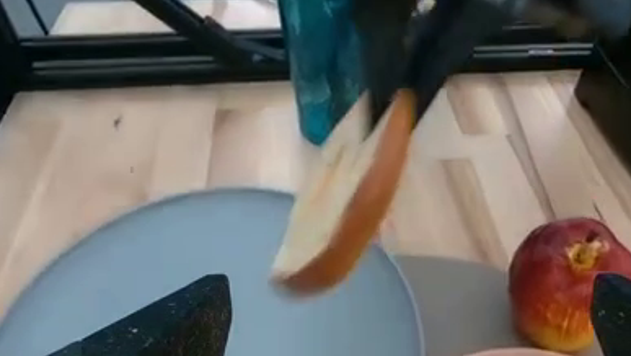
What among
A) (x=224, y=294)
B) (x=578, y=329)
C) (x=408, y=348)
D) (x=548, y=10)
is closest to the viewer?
(x=224, y=294)

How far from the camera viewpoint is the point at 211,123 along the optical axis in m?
0.513

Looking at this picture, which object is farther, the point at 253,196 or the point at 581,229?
the point at 253,196

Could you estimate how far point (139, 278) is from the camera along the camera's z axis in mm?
377

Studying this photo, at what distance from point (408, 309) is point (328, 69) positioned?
7.88 inches

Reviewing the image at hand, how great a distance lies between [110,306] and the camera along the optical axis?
0.363 meters

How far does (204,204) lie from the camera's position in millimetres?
420

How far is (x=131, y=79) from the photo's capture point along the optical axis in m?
0.554

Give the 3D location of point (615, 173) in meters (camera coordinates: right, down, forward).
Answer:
(0.268, -0.004, 0.447)

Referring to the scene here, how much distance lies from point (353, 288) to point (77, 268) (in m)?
0.192

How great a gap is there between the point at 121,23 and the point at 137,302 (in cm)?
38.6

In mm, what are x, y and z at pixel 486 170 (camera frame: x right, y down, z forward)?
(152, -6, 456)

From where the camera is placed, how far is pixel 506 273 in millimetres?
375

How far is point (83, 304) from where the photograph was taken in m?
0.362

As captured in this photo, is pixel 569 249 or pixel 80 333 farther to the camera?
pixel 80 333

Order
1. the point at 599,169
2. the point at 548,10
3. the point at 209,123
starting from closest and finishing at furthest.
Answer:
the point at 548,10, the point at 599,169, the point at 209,123

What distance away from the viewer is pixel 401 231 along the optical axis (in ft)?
1.342

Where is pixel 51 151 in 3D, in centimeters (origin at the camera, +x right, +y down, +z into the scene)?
(-23.1, -2.3, 48.9)

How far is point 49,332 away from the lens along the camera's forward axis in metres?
0.347

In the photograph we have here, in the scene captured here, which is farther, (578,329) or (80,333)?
(80,333)

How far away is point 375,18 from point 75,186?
32.7 centimetres

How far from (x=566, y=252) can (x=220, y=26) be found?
0.386 meters
